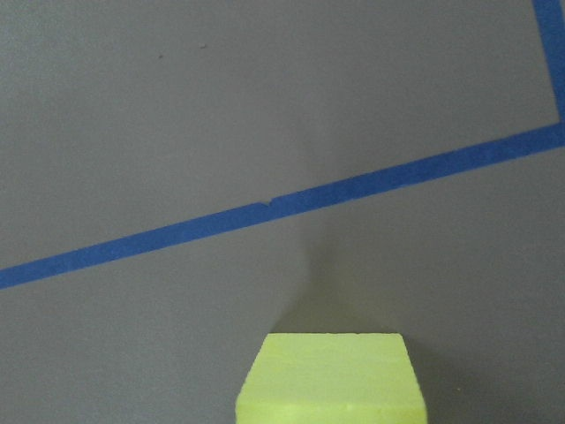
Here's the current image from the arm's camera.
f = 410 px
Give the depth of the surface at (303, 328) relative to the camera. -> 19.1 centimeters
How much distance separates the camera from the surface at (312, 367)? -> 15.7 centimeters
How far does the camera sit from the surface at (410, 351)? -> 18.5 centimeters
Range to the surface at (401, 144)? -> 17.5 centimeters
